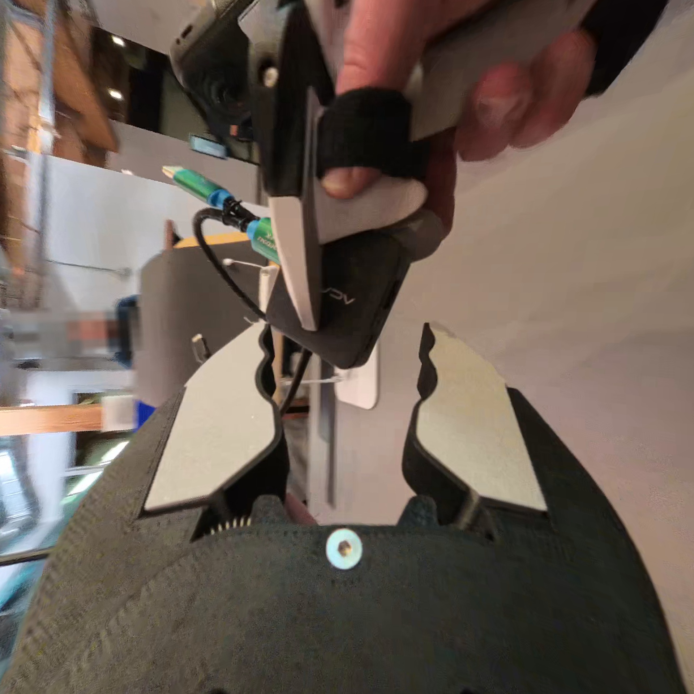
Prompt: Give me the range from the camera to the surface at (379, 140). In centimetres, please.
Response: 10.0 centimetres.

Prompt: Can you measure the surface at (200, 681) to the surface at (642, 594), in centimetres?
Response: 6.7 centimetres.

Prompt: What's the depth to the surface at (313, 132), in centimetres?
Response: 10.5 centimetres.

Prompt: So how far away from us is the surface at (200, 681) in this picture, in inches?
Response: 1.4 inches.

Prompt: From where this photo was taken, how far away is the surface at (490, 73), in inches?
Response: 3.8 inches.

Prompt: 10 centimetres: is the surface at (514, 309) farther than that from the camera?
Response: Yep.

